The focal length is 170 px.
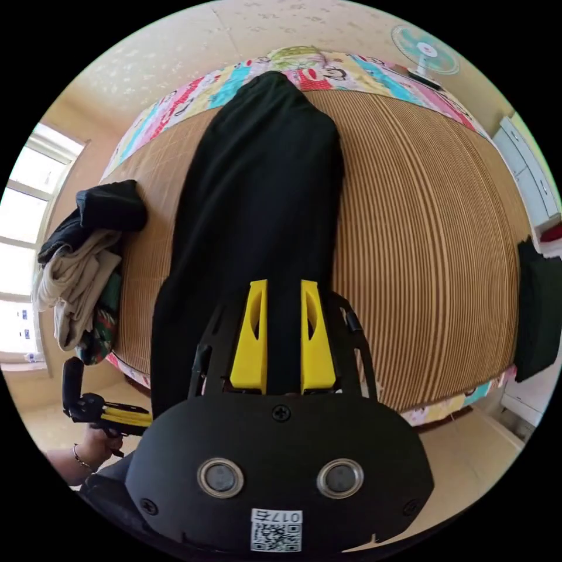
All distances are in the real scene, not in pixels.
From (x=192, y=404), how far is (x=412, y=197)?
1.044ft

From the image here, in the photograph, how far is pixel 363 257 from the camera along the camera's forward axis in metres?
0.185

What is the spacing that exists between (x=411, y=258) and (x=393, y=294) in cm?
5.6

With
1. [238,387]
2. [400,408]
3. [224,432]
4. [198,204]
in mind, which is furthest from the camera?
[198,204]

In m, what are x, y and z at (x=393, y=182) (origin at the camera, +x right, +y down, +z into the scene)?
(0.172, -0.161, 0.184)

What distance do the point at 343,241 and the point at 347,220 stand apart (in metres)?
0.030

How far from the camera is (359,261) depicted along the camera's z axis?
185 millimetres

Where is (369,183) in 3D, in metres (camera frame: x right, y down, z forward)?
(0.128, -0.152, 0.190)

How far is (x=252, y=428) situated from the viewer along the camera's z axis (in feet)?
0.133

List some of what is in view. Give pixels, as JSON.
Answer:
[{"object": "patterned sheet", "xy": [304, 61]}]

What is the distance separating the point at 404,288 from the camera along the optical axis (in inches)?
6.81

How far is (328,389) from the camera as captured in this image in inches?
2.38

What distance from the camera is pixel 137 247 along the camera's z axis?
25.4 centimetres

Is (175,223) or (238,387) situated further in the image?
(175,223)

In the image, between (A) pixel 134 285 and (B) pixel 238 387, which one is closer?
(B) pixel 238 387

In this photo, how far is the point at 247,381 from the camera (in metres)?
0.061

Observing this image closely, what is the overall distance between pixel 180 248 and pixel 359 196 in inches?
10.65

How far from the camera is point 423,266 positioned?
17.0 cm
